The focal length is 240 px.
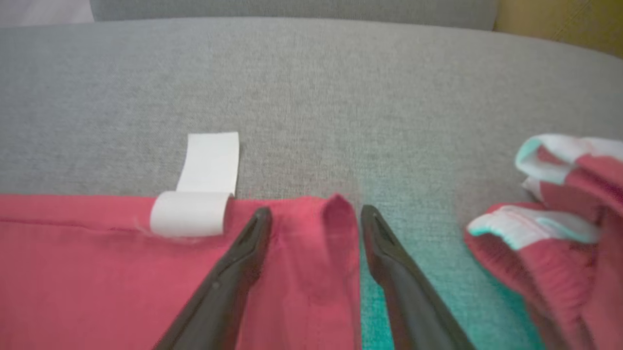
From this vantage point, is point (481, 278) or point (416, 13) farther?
point (416, 13)

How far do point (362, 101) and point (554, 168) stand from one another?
0.091 metres

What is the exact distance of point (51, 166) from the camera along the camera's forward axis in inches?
4.50

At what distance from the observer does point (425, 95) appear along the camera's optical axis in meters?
0.141

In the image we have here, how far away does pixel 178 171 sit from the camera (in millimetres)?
114

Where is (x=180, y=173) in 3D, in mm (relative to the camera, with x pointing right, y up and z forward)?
(-62, 10, 113)

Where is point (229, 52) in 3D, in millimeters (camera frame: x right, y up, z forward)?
(-55, 94, 156)

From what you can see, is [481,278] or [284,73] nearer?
[481,278]

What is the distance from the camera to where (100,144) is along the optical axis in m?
0.120

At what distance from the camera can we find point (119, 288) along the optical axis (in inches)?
3.52

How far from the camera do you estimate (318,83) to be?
14.3 centimetres

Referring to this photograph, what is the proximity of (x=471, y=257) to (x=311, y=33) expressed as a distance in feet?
0.563

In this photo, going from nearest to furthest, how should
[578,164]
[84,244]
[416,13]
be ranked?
1. [578,164]
2. [84,244]
3. [416,13]

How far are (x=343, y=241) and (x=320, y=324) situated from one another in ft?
0.106

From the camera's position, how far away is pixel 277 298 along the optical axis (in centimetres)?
8.9

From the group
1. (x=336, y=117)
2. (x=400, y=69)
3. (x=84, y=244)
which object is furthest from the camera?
(x=400, y=69)

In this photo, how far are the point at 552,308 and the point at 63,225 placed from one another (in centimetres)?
18.6

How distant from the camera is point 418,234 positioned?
10.5 centimetres

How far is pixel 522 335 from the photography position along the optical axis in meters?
0.091

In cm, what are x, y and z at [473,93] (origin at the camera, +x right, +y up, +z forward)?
(9.9, 6.2, 14.5)

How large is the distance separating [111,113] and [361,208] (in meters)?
0.145

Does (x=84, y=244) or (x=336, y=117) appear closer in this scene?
(x=84, y=244)

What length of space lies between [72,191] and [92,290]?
0.052m
